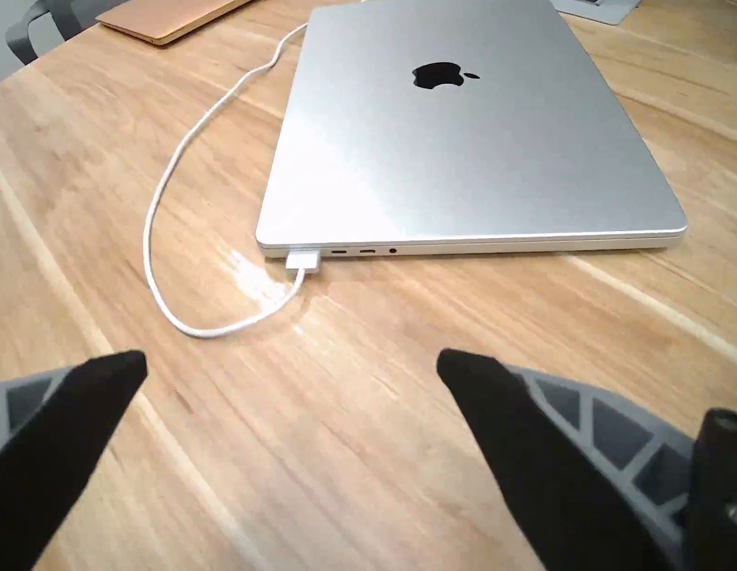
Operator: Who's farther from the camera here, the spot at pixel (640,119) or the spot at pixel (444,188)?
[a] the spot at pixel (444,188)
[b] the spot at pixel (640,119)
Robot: b
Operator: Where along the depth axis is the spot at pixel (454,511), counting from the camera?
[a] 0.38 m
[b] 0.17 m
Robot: b
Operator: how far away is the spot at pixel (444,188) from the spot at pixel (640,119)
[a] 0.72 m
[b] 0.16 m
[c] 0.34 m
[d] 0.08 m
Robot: b
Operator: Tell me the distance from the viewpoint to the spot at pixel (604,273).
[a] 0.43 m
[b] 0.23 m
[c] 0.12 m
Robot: b
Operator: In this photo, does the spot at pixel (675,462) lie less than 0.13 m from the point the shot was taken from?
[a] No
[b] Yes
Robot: b
